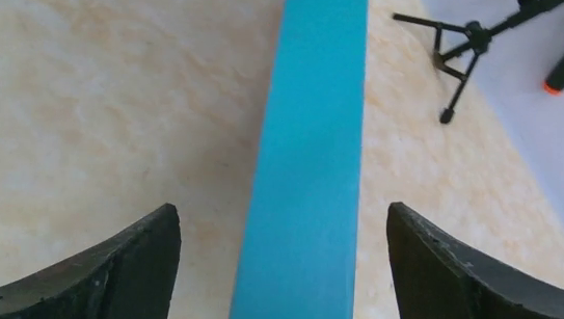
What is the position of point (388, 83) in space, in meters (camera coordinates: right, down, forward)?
(0.138, -0.098, 0.573)

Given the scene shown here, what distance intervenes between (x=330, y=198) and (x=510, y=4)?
69.4 centimetres

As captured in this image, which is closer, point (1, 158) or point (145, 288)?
point (145, 288)

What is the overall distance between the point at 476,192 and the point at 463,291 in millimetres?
588

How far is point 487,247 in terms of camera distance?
23.63 inches

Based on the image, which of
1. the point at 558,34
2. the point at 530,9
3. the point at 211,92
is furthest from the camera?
the point at 558,34

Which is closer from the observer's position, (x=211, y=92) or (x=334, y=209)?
(x=334, y=209)

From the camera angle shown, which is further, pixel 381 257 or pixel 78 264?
pixel 381 257

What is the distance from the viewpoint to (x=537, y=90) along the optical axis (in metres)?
0.686

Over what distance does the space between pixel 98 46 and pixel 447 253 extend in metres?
0.334

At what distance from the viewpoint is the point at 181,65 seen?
397 millimetres

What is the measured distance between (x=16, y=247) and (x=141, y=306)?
223mm

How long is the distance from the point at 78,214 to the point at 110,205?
0.023 m

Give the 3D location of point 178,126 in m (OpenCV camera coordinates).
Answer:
(-0.086, -0.028, 0.378)

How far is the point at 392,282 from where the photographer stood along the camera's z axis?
0.473 metres

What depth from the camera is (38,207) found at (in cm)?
30.1

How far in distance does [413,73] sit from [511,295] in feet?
1.892

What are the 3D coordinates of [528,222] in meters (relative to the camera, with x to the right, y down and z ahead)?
(0.385, 0.099, 0.688)

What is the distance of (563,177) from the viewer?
2.430ft

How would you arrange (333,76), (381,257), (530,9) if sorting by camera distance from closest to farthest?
(333,76)
(381,257)
(530,9)

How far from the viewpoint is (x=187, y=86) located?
1.295ft

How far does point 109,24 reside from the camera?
36.7 centimetres

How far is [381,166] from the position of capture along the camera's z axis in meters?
0.518
